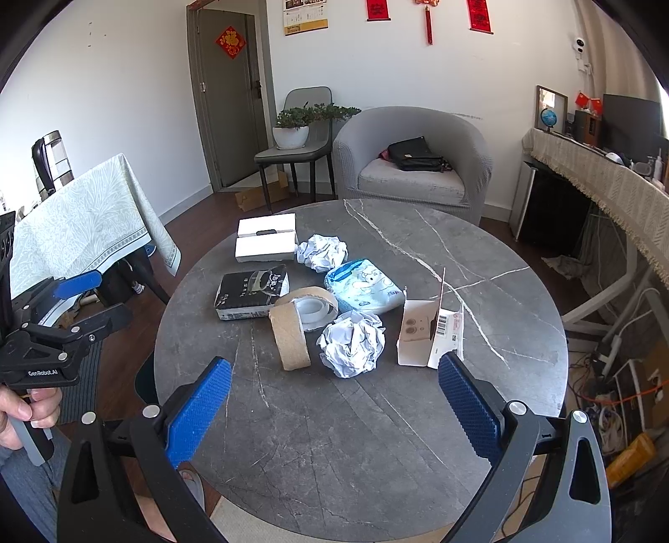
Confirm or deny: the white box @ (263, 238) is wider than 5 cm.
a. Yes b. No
a.
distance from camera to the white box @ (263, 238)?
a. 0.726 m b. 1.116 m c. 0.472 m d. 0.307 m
d.
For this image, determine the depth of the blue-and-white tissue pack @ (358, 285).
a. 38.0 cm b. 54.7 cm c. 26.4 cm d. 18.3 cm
c.
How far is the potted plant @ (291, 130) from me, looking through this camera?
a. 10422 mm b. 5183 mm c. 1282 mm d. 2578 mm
c.
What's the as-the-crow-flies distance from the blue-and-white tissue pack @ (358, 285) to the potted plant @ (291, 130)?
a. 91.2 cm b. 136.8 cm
b.
